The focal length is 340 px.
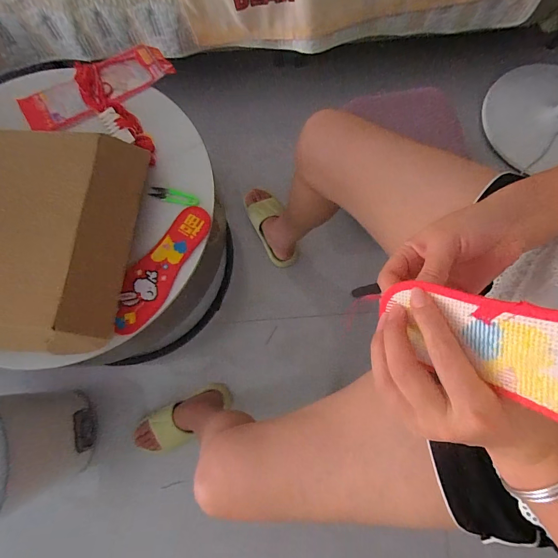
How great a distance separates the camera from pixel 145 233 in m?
0.614

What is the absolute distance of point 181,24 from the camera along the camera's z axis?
79.4 cm

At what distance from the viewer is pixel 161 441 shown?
78.6 centimetres

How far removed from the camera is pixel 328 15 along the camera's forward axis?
0.804 metres

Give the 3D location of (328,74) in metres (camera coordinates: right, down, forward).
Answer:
(0.162, -0.670, 1.126)

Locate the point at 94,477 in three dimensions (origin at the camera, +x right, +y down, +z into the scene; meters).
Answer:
(-0.421, 0.453, 0.785)

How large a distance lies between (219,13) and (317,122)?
0.461 metres

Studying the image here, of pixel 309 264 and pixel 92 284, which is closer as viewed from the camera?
pixel 92 284

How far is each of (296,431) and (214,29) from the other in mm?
867

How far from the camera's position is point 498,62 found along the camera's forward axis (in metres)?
1.128

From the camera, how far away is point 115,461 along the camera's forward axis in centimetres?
80.4

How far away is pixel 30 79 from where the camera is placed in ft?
2.141

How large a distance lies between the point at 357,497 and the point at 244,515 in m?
0.136

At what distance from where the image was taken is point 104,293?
0.563m

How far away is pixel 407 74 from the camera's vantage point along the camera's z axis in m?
1.193

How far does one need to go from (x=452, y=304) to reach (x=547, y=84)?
1232 mm

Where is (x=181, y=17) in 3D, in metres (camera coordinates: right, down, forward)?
(-0.222, -0.593, 0.782)

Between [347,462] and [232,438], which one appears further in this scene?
[232,438]

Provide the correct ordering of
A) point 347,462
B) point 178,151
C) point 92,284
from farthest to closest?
1. point 178,151
2. point 92,284
3. point 347,462

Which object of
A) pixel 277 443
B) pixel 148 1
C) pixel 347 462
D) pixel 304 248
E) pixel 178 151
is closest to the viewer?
pixel 347 462

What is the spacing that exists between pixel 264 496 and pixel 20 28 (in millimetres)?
1053

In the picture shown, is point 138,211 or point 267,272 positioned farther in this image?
point 267,272

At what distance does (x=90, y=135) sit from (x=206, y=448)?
51.5cm
